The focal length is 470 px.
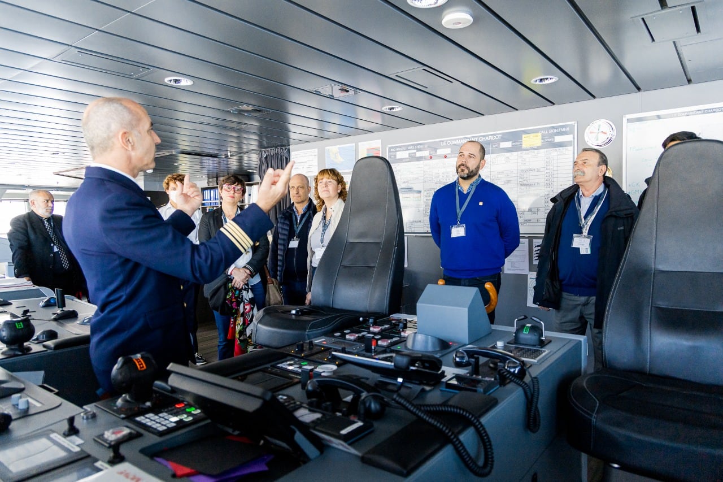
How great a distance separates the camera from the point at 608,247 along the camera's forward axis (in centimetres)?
253

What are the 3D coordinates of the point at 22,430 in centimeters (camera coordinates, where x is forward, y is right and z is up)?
(91, -66, -37)

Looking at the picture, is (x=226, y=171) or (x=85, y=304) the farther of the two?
(x=226, y=171)

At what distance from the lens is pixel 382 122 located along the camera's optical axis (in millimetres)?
4859

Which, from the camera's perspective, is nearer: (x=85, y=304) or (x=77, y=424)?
(x=77, y=424)

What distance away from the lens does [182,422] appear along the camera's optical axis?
897 millimetres

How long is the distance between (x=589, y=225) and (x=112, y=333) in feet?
8.13

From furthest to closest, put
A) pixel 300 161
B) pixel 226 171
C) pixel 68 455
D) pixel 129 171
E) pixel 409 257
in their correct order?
pixel 226 171 > pixel 300 161 > pixel 409 257 > pixel 129 171 > pixel 68 455

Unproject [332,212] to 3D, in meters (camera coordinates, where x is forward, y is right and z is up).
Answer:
(3.49, -0.22, 0.21)

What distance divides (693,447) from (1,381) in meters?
1.69

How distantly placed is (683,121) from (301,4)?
3100mm

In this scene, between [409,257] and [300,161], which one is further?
[300,161]

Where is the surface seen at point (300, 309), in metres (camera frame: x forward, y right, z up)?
(2.05, -0.27, -0.30)

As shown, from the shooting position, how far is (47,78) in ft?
10.6

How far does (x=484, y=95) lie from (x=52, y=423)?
145 inches

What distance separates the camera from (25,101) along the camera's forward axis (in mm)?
3842

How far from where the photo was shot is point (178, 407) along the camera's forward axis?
979 mm

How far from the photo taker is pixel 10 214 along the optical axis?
13180 mm

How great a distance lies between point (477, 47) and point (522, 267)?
224 cm

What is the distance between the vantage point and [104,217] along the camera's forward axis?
1.24 meters

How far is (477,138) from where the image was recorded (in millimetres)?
4645

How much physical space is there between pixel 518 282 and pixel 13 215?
1439cm

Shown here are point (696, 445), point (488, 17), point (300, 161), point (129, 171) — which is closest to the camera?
point (696, 445)
